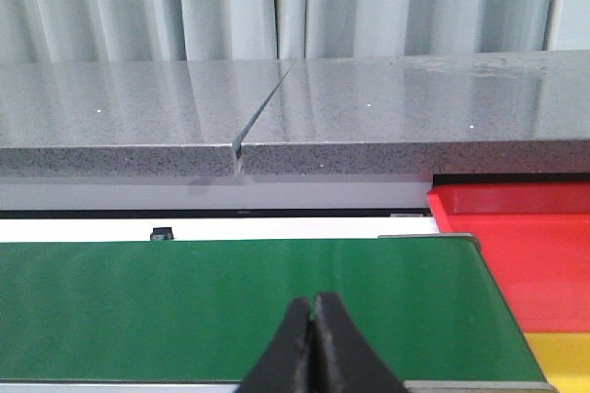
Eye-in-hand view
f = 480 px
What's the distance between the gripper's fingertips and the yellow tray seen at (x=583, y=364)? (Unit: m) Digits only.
0.296
